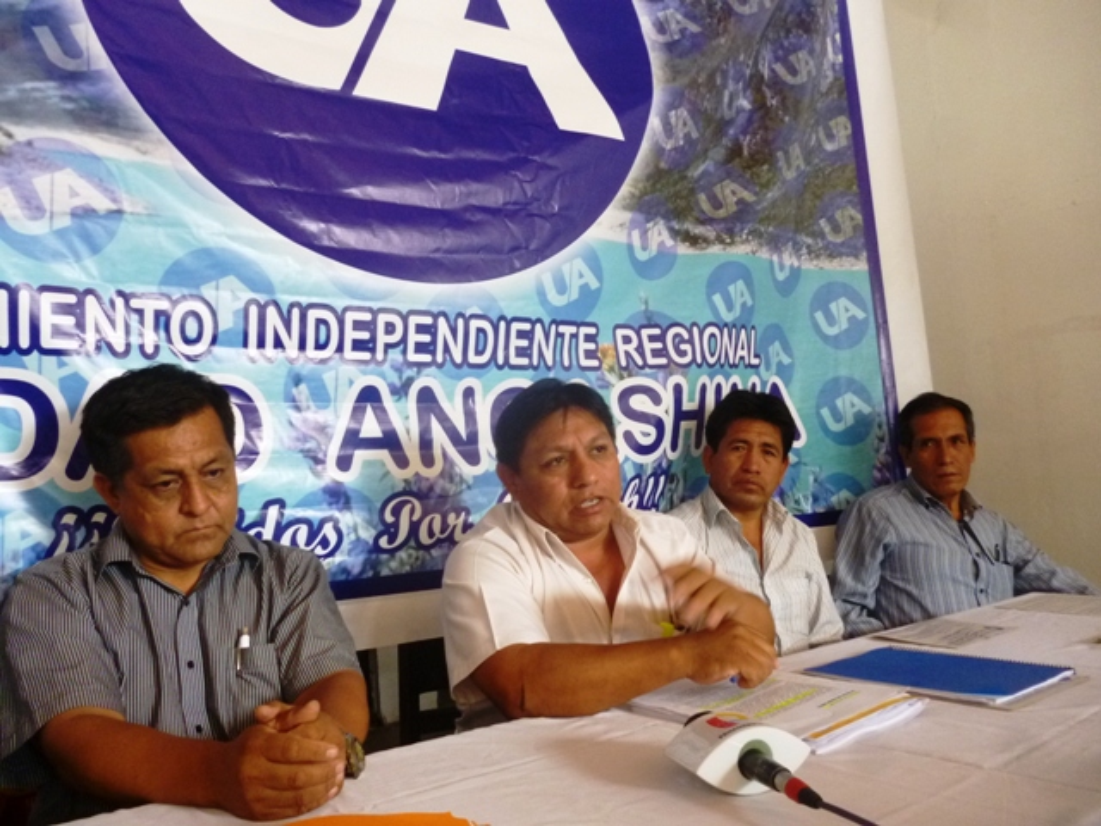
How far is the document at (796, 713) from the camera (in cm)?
118.0
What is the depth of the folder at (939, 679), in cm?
129.4
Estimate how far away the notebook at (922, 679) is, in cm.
129.4
